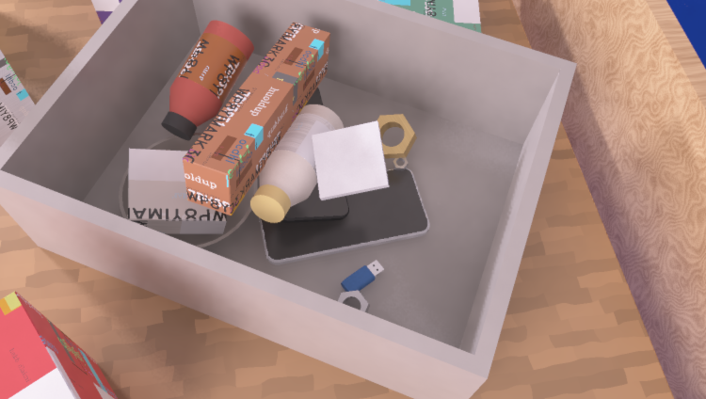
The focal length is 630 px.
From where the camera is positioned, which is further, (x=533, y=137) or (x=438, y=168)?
(x=438, y=168)

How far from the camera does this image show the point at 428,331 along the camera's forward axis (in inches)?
21.70

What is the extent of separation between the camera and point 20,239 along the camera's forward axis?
580 millimetres

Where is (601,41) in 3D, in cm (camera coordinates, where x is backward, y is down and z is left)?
(-67.5, -16.9, -26.7)

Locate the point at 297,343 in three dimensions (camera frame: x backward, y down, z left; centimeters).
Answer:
(-51.8, 11.8, 4.5)

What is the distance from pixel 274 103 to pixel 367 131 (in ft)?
0.263

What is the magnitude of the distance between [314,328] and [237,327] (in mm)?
109

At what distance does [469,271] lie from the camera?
22.89 inches

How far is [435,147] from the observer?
0.649 metres

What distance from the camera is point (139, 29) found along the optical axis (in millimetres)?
591

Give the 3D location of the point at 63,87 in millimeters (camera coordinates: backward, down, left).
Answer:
(-519, -91, 237)

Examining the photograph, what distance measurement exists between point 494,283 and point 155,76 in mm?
406

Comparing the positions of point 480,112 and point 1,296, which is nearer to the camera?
point 1,296

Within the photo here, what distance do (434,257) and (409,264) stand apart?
2.5 cm

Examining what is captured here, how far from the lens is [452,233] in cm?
60.0

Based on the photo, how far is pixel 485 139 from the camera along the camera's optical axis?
65.7cm

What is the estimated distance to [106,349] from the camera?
0.534 meters

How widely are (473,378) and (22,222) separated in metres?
0.388

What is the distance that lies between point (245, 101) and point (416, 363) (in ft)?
0.798

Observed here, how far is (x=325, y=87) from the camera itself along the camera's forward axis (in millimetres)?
681
